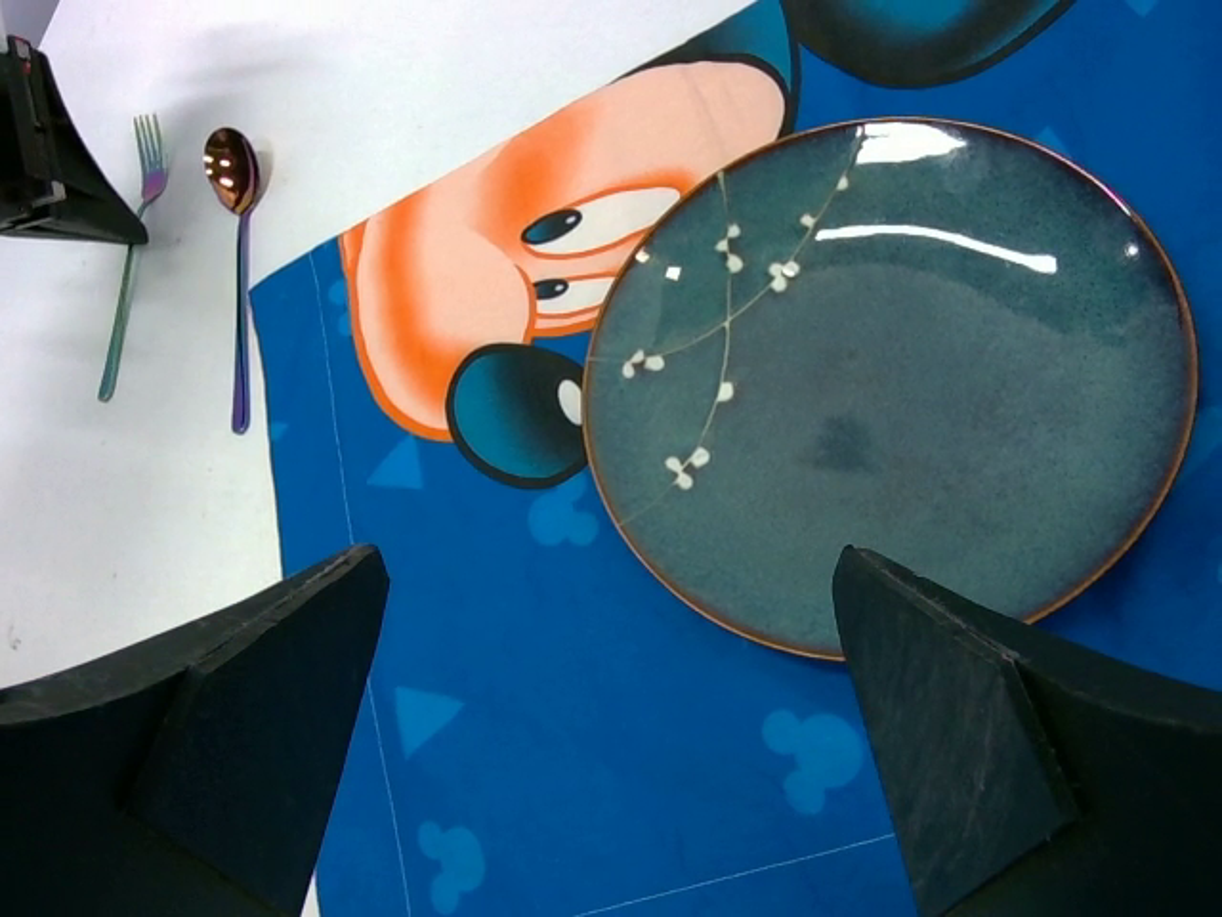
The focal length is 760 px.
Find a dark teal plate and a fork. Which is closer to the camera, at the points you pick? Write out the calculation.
Dark teal plate: pixel (944, 383), depth ≈ 28.0 cm
Fork: pixel (155, 176), depth ≈ 53.5 cm
Comparison: 28.0 < 53.5
Closer to the camera: dark teal plate
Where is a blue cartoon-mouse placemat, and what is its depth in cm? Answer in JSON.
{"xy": [575, 746], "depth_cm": 30.0}
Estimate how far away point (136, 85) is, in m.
0.582
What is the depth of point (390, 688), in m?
0.339
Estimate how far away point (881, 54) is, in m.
0.338
